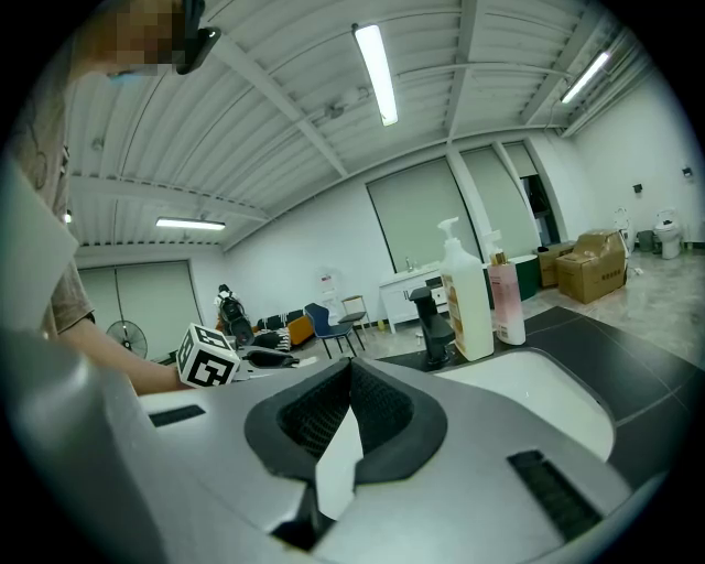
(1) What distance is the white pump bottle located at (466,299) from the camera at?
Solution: Estimated at 0.297 metres.
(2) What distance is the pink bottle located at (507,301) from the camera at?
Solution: Estimated at 0.279 metres.
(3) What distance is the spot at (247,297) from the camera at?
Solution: Estimated at 3.759 metres.
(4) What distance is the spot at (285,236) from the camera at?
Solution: Estimated at 3.326 metres.
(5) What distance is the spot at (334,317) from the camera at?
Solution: Estimated at 2.943 metres.
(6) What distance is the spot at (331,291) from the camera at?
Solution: Estimated at 2.946 metres.
